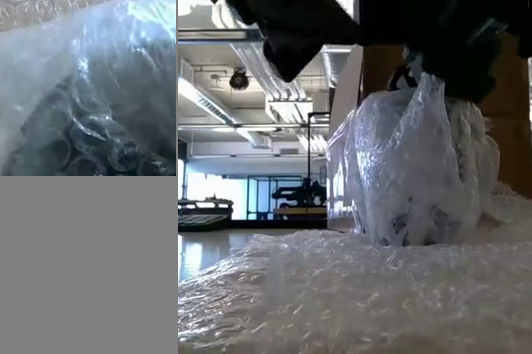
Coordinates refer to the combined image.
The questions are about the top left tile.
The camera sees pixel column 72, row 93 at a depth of 0.085 m.
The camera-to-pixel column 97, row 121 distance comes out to 0.083 m.
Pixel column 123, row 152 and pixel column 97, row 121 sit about 0.012 m from each other.
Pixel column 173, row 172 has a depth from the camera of 0.076 m.
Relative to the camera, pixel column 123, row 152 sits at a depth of 0.081 m.
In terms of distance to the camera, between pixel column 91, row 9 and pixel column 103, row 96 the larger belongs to pixel column 91, row 9.
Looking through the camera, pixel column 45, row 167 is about 0.086 m away.
